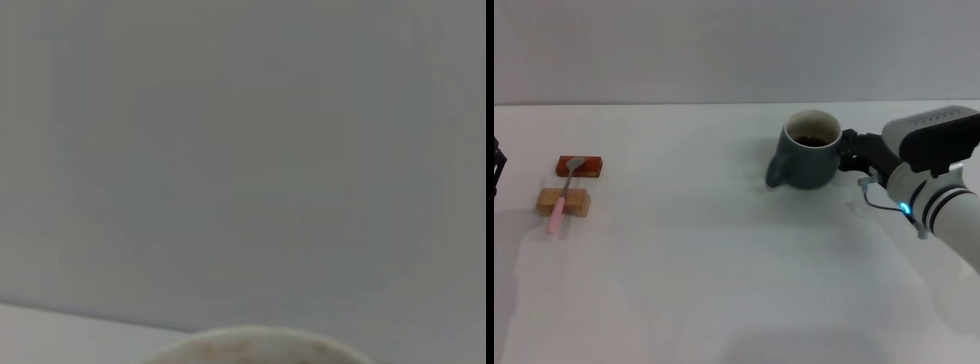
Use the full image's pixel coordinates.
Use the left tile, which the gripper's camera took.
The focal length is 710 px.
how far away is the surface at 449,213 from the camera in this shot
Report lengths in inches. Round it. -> 12 inches.
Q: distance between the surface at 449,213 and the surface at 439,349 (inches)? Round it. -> 3 inches.
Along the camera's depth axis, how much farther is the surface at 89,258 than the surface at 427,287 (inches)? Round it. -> 3 inches.
